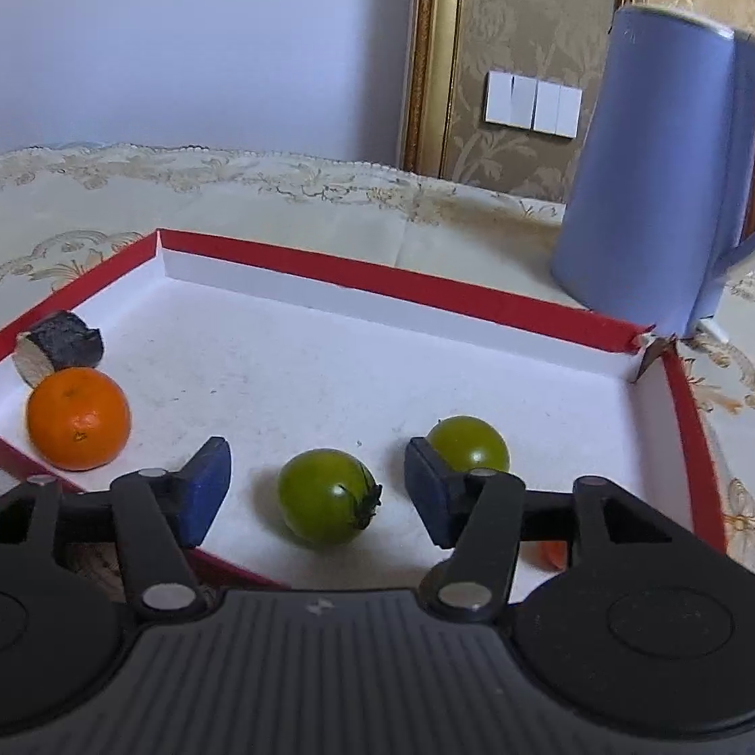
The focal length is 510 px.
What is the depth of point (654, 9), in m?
0.23
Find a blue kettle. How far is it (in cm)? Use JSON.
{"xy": [652, 247], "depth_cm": 28.6}
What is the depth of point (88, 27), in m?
0.81
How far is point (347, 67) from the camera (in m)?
0.83
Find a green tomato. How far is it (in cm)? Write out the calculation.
Location: (329, 497)
Edge pixels: (295, 456), (357, 534)
Size in pixels = √((357 − 295)² + (534 − 456)²) = 100 px
Physical size ≈ 3.3 cm
Depth = focal length × physical size ÷ size in pixels = 510 × 3.3 ÷ 100 = 16.8 cm
